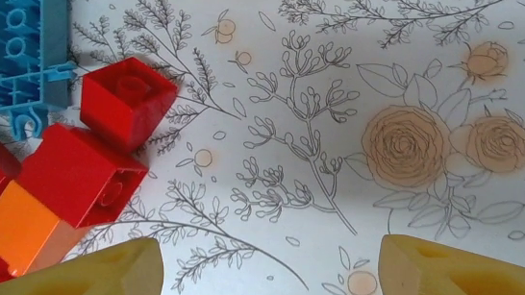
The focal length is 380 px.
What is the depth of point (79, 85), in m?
0.206
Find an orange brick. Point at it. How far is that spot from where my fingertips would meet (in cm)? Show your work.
Where the fingertips would meet: pixel (271, 254), depth: about 9.3 cm
Orange brick: pixel (20, 232), depth: about 16.1 cm
Forward = object depth - fingertip depth = 16.1 - 9.3 = 6.8 cm
Right of the fingertips: about -10.8 cm
Down from the fingertips: about 1.7 cm
Distance = sqrt(forward^2 + right^2 + down^2) = sqrt(6.8^2 + (-10.8)^2 + 1.7^2) = 12.9 cm
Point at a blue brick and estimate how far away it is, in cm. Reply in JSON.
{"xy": [29, 68], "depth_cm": 19.0}
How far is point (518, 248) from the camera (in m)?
0.161
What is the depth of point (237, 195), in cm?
18.2
